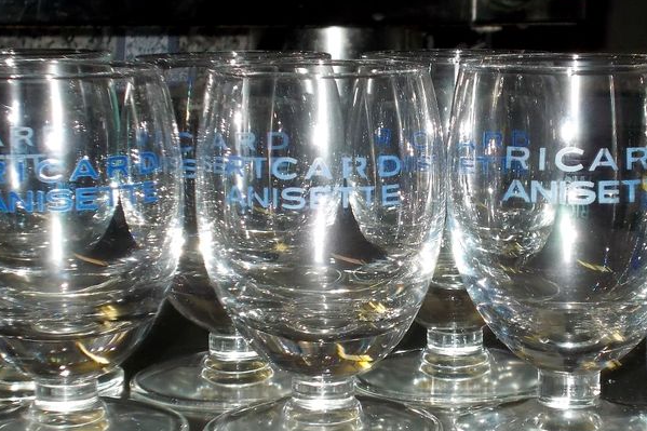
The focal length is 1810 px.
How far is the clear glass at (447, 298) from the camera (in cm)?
60.8
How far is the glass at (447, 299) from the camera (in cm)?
60.8
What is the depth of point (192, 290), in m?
0.567
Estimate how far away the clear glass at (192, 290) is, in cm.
60.4
